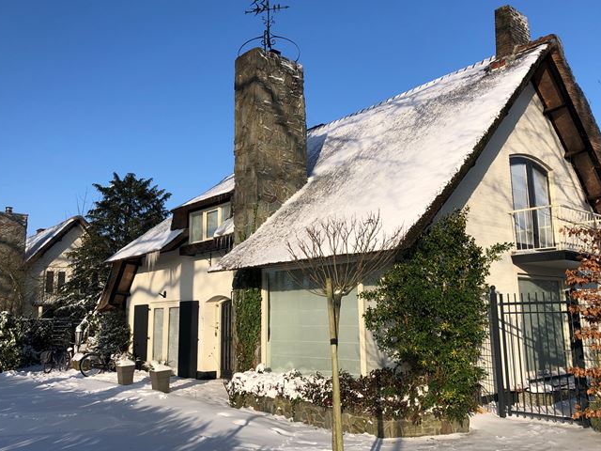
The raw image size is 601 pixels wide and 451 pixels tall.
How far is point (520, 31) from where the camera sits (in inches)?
530

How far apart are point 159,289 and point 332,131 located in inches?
305

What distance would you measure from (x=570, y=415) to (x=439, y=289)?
10.4ft

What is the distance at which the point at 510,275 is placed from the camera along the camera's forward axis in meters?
11.1

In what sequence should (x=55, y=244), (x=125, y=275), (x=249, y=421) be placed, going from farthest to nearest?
(x=55, y=244)
(x=125, y=275)
(x=249, y=421)

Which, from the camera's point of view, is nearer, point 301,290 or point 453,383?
point 453,383

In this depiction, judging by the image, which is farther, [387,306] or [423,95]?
[423,95]

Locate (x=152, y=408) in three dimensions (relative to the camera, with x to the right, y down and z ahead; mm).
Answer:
(-2872, 3547, 10196)

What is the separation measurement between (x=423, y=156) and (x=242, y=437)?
20.0ft

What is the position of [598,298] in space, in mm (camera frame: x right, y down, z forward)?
(4447, 1086, 7904)

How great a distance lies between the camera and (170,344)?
16.6 metres

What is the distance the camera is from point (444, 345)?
817 cm

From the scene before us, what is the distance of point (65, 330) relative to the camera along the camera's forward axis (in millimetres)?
21647

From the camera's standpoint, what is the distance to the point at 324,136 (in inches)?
657

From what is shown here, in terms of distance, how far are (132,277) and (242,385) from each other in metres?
10.1

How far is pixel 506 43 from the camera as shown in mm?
13110

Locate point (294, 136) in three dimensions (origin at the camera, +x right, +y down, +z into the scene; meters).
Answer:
(-0.15, -2.22, 13.17)

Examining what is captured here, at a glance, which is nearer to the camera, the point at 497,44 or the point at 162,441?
the point at 162,441

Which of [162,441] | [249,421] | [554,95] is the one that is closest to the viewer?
[162,441]

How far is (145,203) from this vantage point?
103ft

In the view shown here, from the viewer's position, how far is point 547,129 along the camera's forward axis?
42.9 ft

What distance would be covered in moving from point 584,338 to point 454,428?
2.38 m

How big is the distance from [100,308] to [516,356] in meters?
14.6
